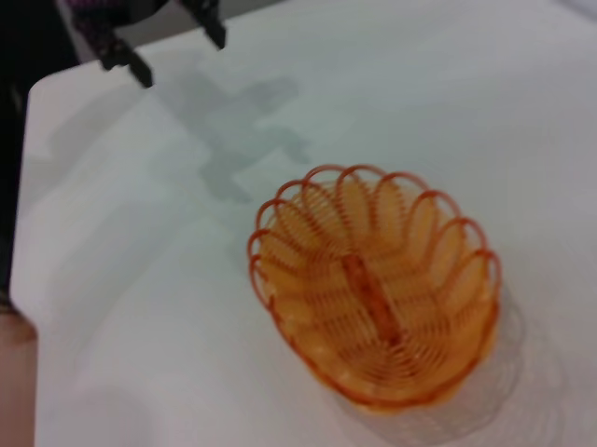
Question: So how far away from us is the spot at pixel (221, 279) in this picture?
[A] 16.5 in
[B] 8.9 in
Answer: [A]

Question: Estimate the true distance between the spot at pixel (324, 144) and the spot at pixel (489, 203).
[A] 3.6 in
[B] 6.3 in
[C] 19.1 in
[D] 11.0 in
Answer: [B]

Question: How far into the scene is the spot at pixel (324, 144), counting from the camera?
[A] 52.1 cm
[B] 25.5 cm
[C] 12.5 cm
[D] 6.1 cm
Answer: [A]

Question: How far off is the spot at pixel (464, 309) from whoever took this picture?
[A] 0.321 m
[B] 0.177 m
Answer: [A]

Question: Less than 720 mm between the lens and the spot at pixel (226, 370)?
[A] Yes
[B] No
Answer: [A]

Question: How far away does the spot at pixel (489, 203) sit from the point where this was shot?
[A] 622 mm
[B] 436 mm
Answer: [B]

